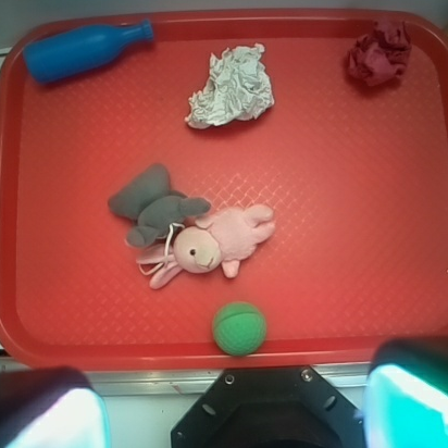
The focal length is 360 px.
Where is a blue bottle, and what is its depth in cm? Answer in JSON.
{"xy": [86, 49], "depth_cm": 29.3}
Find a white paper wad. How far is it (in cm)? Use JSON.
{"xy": [228, 87], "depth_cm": 30.0}
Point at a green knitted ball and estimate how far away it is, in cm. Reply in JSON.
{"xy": [239, 328], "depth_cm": 27.0}
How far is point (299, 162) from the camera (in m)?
0.309
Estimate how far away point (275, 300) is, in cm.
29.8
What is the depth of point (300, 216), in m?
0.305
